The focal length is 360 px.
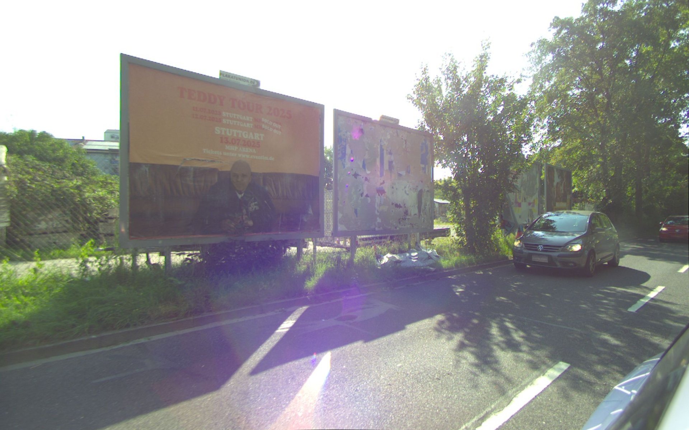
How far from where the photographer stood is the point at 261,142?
6.70m

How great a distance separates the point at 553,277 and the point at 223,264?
713 cm

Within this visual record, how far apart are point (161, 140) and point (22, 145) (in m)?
11.0

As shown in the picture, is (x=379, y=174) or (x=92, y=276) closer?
(x=92, y=276)

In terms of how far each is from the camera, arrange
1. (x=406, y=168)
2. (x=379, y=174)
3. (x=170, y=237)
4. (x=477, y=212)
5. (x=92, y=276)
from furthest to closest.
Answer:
(x=477, y=212) → (x=406, y=168) → (x=379, y=174) → (x=170, y=237) → (x=92, y=276)

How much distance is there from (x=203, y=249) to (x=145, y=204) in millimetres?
1168

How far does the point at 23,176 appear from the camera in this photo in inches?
412

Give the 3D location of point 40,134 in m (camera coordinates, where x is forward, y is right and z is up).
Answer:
(13.64, -11.49, 2.81)

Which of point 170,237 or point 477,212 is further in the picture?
point 477,212

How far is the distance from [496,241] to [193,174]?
1027 centimetres

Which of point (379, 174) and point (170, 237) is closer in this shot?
point (170, 237)

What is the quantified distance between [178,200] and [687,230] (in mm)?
25004

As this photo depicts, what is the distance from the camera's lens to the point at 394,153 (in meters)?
9.10

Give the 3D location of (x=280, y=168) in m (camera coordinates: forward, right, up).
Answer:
(6.98, -1.17, 0.79)

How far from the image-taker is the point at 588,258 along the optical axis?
328 inches

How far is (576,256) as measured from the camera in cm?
825

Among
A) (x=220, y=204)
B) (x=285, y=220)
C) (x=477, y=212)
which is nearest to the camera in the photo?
(x=220, y=204)

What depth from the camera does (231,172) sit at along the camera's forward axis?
633cm

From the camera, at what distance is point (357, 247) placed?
8283mm

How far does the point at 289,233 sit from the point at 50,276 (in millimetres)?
3712

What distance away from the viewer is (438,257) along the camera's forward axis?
30.2 feet

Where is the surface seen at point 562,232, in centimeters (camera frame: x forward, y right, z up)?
(891, 556, -51)

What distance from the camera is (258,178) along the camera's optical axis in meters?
6.67
